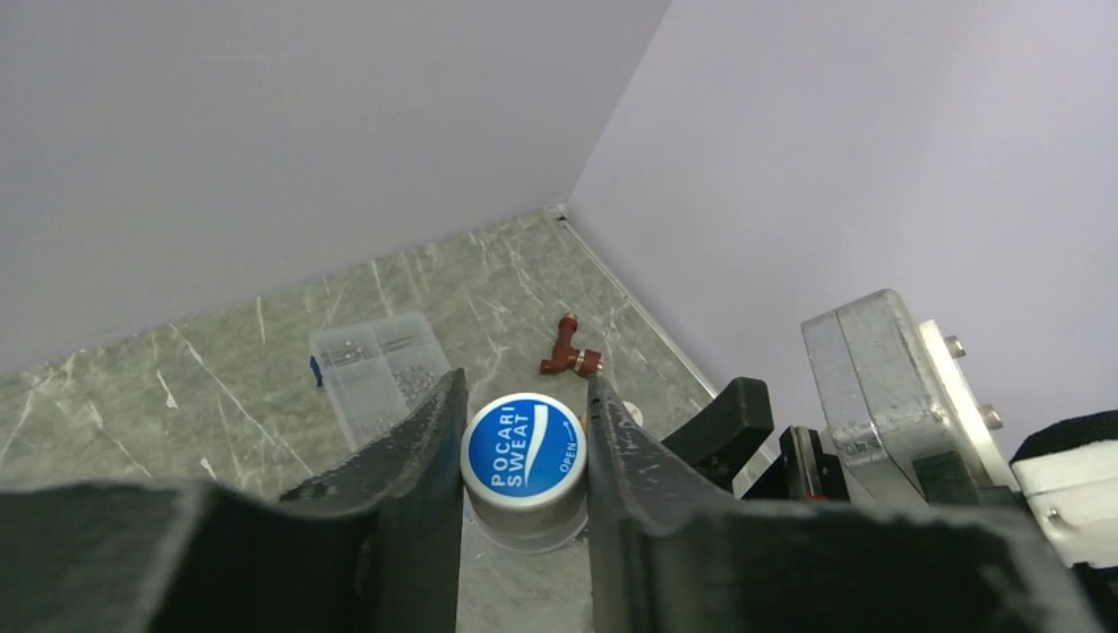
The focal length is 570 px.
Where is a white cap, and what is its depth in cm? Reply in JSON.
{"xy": [525, 438], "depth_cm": 12.6}
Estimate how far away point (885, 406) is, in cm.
12.0
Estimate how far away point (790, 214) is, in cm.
73.4
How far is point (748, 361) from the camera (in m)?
0.85
